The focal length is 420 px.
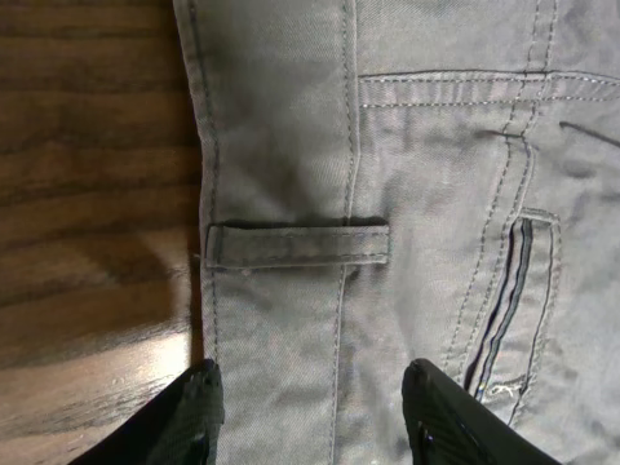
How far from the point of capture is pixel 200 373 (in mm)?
83

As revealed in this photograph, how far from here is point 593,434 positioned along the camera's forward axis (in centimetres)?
19.0

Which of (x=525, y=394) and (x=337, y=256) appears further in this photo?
(x=525, y=394)

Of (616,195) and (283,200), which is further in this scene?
(616,195)

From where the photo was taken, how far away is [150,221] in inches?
4.03

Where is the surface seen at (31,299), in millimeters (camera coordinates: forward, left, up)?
(95, 63, -15)

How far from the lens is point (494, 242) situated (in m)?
0.139

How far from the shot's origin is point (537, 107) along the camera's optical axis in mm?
137

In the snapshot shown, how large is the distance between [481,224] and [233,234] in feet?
0.263

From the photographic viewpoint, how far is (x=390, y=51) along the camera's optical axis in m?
0.113

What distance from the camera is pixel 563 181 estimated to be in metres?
0.148

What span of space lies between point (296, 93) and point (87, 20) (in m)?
0.050

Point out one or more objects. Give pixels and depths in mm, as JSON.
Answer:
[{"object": "waistband", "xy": [287, 324], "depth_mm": 119}]

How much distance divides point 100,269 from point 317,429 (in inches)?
3.14

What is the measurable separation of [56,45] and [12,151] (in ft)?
0.079

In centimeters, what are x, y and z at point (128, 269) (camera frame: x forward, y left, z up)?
(10.2, 4.4, -0.9)

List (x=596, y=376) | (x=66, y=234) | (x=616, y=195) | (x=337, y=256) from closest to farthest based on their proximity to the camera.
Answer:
1. (x=66, y=234)
2. (x=337, y=256)
3. (x=616, y=195)
4. (x=596, y=376)

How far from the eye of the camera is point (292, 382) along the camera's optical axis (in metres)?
0.124
